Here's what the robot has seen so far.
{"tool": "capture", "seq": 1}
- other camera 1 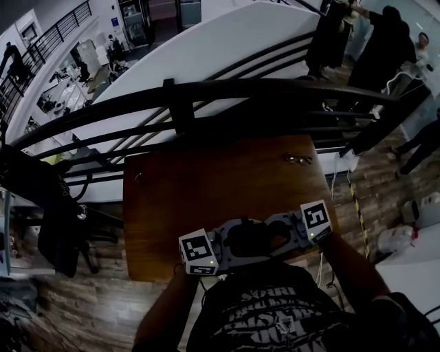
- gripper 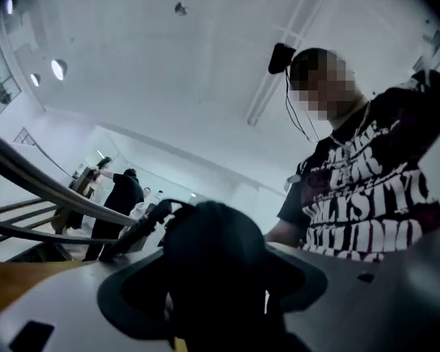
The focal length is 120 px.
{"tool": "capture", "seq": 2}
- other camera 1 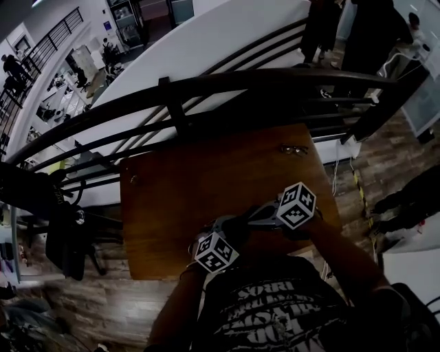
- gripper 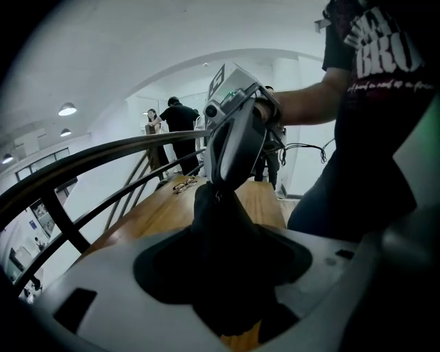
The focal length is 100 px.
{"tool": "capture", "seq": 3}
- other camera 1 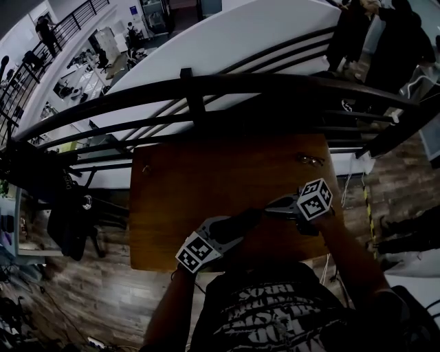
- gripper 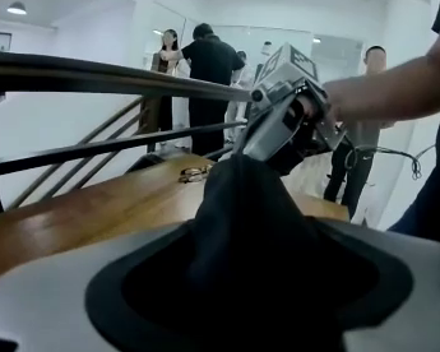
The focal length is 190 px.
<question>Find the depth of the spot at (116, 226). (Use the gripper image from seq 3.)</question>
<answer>Approximately 1.2 feet</answer>
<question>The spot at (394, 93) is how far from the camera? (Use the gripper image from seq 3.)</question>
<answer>Approximately 0.6 feet</answer>
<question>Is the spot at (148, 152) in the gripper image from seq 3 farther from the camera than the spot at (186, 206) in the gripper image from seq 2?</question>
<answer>Yes</answer>
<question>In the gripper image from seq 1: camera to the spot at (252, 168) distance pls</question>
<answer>Approximately 6.5 feet</answer>
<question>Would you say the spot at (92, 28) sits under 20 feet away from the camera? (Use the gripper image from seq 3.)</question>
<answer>Yes</answer>
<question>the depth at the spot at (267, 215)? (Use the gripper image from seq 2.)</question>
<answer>Approximately 1.1 feet</answer>
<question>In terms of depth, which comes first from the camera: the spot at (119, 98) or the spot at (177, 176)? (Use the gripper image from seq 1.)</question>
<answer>The spot at (119, 98)</answer>
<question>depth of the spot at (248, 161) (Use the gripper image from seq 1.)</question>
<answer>Approximately 6.7 feet</answer>
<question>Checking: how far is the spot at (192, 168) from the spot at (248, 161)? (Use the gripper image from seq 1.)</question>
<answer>Approximately 7.5 feet</answer>
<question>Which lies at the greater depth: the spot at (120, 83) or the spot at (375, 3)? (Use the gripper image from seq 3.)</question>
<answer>The spot at (375, 3)</answer>
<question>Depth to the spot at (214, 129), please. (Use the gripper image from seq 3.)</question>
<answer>Approximately 3.4 feet</answer>
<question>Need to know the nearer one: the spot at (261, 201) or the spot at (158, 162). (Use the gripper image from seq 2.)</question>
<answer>The spot at (261, 201)</answer>
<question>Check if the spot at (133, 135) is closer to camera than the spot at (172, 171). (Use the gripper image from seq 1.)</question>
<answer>Yes</answer>
